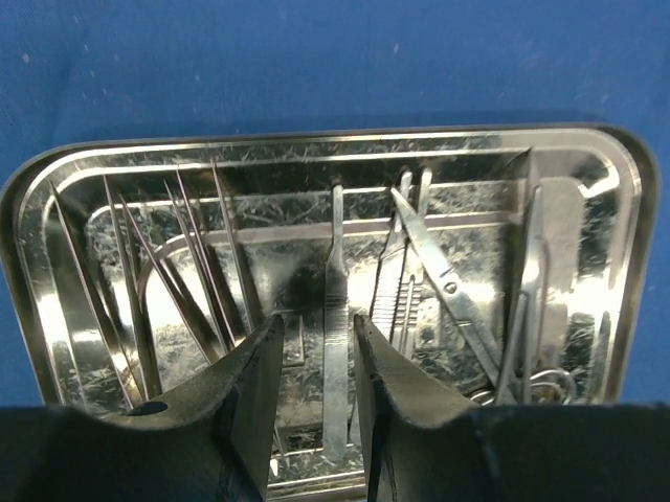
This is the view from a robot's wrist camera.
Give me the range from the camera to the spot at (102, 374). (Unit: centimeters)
16.0 centimeters
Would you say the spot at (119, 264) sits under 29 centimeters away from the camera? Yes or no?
yes
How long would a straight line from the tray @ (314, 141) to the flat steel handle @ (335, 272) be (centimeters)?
5.1 centimeters
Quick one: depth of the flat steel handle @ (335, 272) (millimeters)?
161 millimeters
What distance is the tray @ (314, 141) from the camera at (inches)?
5.7 inches
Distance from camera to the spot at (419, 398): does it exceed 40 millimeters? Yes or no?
yes
